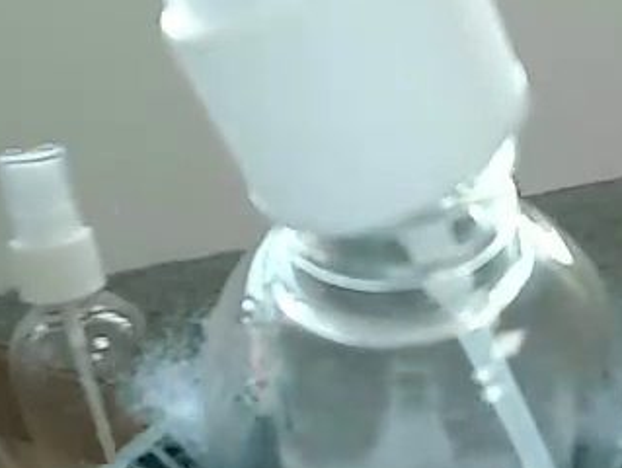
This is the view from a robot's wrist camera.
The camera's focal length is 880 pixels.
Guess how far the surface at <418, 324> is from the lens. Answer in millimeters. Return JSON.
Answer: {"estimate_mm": 87}
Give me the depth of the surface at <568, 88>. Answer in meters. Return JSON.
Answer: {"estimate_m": 0.501}
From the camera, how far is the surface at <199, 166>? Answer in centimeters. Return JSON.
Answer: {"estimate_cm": 46.7}
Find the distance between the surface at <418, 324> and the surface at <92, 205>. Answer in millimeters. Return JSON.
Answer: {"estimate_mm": 396}
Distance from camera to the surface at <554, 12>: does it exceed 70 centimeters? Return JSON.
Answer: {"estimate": false}
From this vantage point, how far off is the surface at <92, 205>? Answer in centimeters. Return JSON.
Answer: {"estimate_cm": 46.2}
